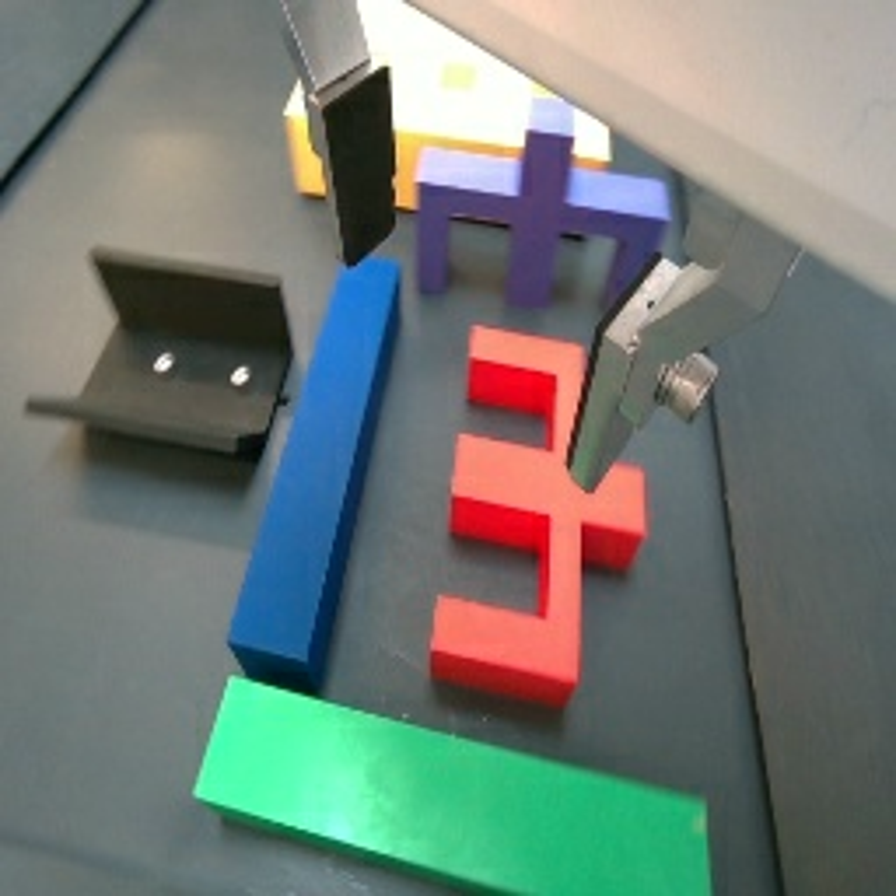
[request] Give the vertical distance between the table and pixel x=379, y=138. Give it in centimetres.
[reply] 18.4 cm
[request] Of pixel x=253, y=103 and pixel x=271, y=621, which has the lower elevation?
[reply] pixel x=253, y=103
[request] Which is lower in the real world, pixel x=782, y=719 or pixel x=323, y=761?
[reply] pixel x=782, y=719
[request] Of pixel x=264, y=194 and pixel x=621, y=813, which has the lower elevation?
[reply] pixel x=264, y=194
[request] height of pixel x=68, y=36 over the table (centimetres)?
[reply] 2.2 cm
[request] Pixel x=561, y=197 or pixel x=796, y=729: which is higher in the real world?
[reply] pixel x=561, y=197
